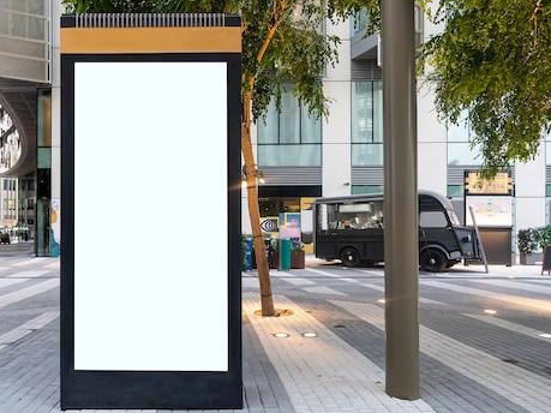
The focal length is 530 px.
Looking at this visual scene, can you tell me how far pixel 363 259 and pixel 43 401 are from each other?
1791 cm

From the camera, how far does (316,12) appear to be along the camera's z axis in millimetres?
10267

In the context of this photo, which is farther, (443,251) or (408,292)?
(443,251)

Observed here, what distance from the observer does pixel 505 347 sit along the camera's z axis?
729 cm

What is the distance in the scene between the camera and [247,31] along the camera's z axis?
9051 mm

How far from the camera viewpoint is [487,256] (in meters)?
21.6

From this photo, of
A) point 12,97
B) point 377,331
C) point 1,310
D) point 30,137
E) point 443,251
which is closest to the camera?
point 377,331

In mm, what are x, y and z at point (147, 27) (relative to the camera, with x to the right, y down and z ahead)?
(-1100, -1536, 4551)

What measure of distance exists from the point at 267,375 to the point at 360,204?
16.8 meters

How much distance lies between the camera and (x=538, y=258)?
926 inches

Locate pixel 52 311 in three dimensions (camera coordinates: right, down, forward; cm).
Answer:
(-435, 205, 1024)

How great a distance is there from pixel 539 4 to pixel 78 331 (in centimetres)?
776

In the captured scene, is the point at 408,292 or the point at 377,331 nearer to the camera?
the point at 408,292

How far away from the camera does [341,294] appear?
43.1 ft

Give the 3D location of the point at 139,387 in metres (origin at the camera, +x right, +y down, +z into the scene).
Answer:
(-1.18, 1.57, 4.57)

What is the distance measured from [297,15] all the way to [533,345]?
8.10 m

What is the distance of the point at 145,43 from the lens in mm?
4552

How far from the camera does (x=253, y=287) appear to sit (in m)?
14.4

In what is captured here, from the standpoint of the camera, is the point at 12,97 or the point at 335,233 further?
the point at 12,97

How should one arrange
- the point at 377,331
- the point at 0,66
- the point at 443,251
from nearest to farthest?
the point at 377,331
the point at 443,251
the point at 0,66

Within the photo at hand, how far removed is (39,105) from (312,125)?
14.2 m

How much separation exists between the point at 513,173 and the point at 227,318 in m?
26.8

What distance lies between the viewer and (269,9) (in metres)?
8.98
